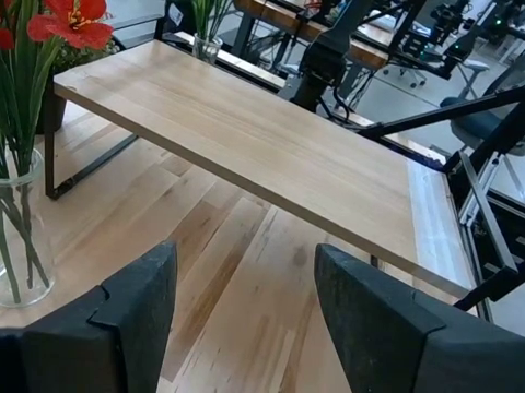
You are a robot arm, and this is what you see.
Input: To set a sponge in the same half of the image as the bloom at (71, 22), should the robot put it in the left or right half?
Output: left
Input: Which gripper side, right or left, should face the bloom at (71, 22) for a sideways push, as the camera sees it?
Output: left
